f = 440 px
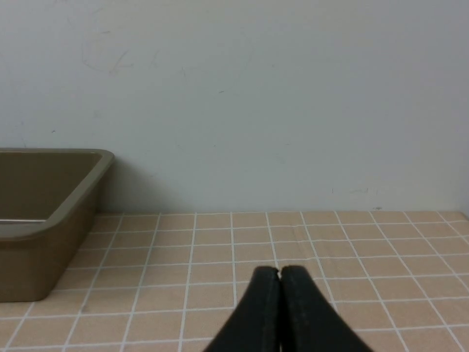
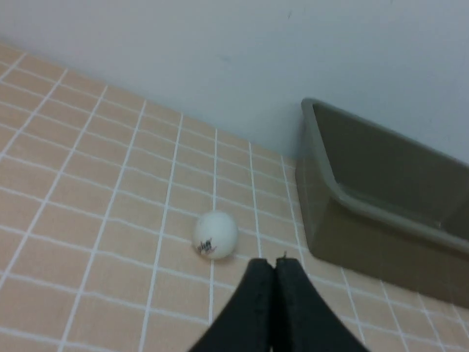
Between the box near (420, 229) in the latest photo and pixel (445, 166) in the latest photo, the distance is 0.25m.
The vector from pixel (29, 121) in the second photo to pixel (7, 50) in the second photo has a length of 0.15m.
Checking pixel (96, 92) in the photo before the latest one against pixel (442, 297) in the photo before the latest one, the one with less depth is pixel (442, 297) in the photo before the latest one.
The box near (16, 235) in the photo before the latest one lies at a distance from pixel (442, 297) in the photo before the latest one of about 0.40m.
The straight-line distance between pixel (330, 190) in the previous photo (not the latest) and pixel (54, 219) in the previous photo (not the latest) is 0.36m.
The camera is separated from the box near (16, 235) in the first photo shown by 0.38m.
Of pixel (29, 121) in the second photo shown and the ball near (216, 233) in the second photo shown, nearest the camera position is the ball near (216, 233) in the second photo shown.
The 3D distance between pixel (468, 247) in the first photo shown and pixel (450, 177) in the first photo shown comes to 0.12m.
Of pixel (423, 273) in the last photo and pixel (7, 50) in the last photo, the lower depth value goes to pixel (423, 273) in the last photo.
